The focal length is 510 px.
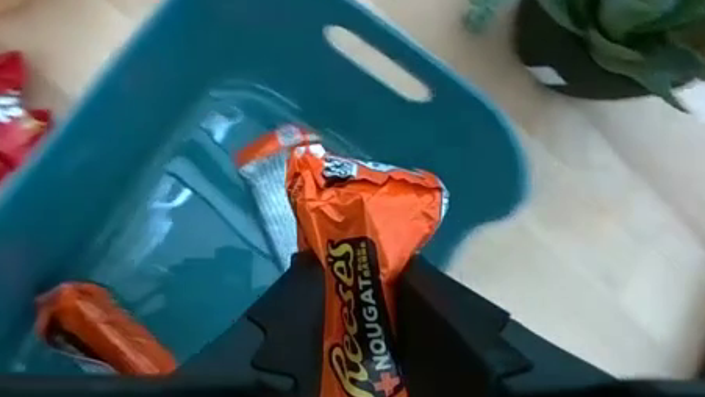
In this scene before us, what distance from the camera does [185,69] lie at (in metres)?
0.20

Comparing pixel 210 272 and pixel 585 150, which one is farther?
pixel 585 150

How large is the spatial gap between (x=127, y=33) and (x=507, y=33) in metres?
0.21

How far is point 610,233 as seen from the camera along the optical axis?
303 mm

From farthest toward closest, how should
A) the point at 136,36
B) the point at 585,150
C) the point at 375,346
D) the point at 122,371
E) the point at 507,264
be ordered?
the point at 585,150, the point at 507,264, the point at 122,371, the point at 136,36, the point at 375,346

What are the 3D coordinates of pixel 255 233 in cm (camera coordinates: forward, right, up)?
(23.2, -4.5, -1.6)

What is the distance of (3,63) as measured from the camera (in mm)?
202

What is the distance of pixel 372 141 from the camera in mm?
242

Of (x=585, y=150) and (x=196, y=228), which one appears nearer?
(x=196, y=228)

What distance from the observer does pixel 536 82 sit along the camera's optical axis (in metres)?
0.30

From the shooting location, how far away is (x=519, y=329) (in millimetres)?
74

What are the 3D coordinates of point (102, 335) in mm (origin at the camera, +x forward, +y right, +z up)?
(185, -94, -51)

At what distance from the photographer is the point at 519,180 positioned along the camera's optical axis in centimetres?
19.3

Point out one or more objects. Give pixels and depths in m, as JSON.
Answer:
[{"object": "orange candy", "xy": [358, 286], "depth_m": 0.097}, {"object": "blue bin", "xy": [427, 132], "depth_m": 0.216}]

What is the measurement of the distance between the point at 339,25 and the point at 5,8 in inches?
5.86

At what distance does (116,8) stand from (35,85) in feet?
0.17

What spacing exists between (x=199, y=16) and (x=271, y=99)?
0.218 feet

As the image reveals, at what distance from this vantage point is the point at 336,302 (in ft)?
0.33
